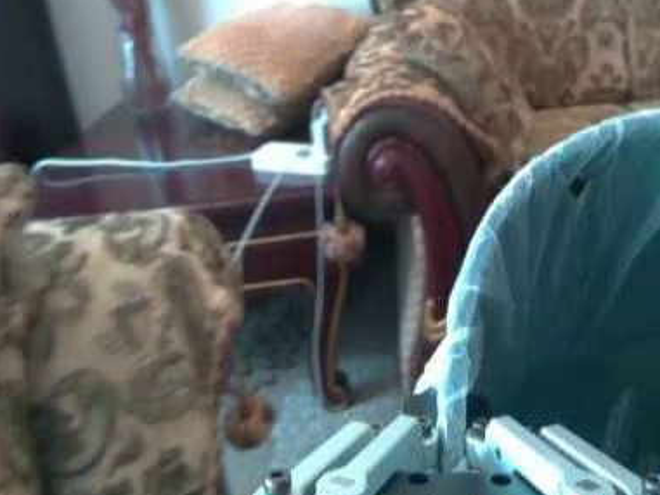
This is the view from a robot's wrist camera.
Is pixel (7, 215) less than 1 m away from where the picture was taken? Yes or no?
Yes.

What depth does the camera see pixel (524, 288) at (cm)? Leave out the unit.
21.0

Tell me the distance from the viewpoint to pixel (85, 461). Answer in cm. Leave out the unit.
75.8

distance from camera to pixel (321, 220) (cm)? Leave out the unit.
132.2

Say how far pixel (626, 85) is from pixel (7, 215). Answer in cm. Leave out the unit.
161.3

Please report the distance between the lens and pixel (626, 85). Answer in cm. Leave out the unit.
162.7

